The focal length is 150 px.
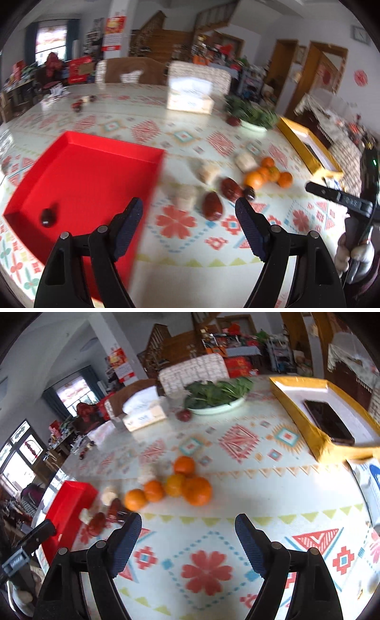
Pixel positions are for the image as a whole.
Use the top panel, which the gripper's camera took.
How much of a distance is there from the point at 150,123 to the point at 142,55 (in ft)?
12.00

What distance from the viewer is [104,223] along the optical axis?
0.514 ft

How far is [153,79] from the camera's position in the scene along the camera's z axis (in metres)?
0.81

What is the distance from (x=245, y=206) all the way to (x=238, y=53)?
5138 mm

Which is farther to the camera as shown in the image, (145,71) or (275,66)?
(275,66)

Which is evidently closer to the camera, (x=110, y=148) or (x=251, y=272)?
(x=251, y=272)

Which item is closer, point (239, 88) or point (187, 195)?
point (187, 195)

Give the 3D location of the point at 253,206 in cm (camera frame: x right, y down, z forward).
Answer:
(11.1, 8.1, 22.8)

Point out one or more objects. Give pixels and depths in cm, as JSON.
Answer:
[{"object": "red tray", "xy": [90, 170], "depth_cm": 21.2}, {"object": "tissue box", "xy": [190, 97], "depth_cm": 41.5}]

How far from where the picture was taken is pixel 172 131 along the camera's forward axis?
13.83 inches

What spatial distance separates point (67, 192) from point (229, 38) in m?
5.16

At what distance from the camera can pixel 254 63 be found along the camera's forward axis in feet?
12.13

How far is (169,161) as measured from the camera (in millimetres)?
274

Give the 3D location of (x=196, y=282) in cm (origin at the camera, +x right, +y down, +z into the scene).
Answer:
(0.9, 14.6, 12.8)

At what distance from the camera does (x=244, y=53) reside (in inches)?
139.98

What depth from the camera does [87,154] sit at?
0.24m

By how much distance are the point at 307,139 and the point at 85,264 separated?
874mm

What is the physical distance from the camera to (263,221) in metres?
0.08
